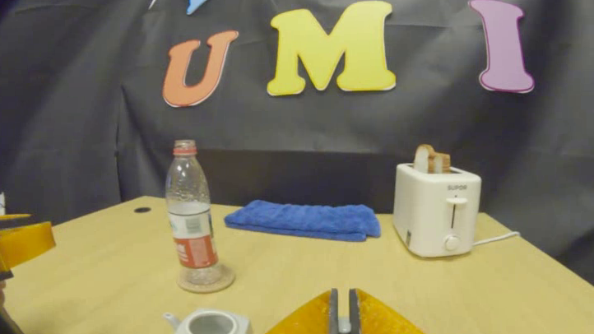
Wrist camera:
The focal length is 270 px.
Could you tell me how far apart the white toaster at (436, 210) and the small white teapot at (211, 329) really are?
[A] 15.3 inches
[B] 42.7 inches
[C] 25.6 inches
A

How much greater is the camera distance to the folded blue towel at (305, 217) than to the small white teapot at (211, 329)?
[A] 9.0 inches
[B] 4.4 inches
[C] 18.0 inches
[D] 2.2 inches
C

So is the white toaster at (436, 210) further from the camera than 22 inches, would you say?
[A] Yes
[B] No
B

What's the range from the camera to the round coaster at (221, 282)?
[A] 9.4 inches
[B] 14.4 inches
B

What's the range from the camera to the point at (260, 32)?
[A] 30.0 inches
[B] 64.6 inches
A

I want to know how far the point at (552, 68) is from the camera.
[A] 4.6 inches
[B] 8.7 inches
[C] 2.5 inches
[D] 16.5 inches
D

Does the point at (180, 189) or the point at (497, 58) sit farther from the camera?
[A] the point at (180, 189)
[B] the point at (497, 58)
B

How far is the folded blue towel at (305, 217) located from the point at (494, 231)?
[A] 18.3 inches
[B] 6.3 inches
[C] 10.7 inches
[D] 3.7 inches
A

